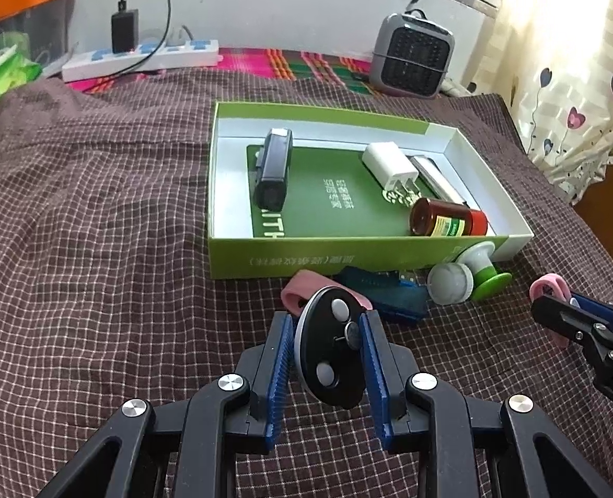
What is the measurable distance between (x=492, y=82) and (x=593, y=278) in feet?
1.723

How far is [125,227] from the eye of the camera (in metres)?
0.188

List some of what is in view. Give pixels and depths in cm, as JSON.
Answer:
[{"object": "black oval disc", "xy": [332, 352], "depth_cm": 10.9}, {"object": "white charger", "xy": [389, 166], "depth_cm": 24.4}, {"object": "grey heater", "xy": [413, 54], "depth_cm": 38.6}, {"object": "power strip", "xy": [141, 57], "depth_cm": 35.8}]

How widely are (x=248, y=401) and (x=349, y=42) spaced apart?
0.651 meters

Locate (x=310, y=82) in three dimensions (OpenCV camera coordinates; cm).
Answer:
(0.3, -19.7, 34.7)

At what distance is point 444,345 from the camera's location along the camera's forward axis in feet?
0.580

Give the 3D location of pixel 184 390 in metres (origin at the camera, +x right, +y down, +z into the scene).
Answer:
(-0.059, 0.067, 0.135)

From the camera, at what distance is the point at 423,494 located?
0.155 ft

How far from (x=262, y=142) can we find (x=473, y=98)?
1.291 feet

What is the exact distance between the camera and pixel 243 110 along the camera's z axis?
0.243 meters

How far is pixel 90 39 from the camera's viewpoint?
0.445m

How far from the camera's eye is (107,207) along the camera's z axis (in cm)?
19.8

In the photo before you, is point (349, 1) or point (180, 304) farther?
point (349, 1)

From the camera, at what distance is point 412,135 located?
29.1cm

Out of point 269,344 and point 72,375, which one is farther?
point 72,375

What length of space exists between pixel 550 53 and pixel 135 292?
0.748m

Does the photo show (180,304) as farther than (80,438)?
Yes

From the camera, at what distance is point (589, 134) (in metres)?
0.434
